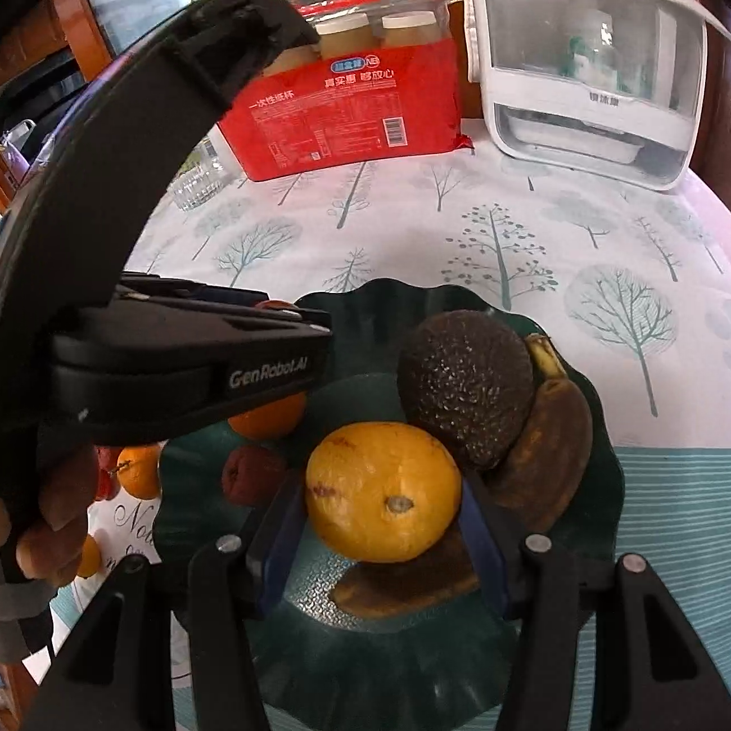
1. Between the brown banana-shaped fruit at [538, 478] and the image centre, which has the smaller pixel x-coordinate, the centre or the object?
the centre
2. In which direction, leftward or rightward from the camera, would a sideways sweep of the brown banana-shaped fruit at [538, 478] bring it into contact with the red fruit at [254, 470]?
leftward
3. Does hugging the right side of the frame give less or more clearance from the red fruit at [254, 470] than hugging the left side?
more
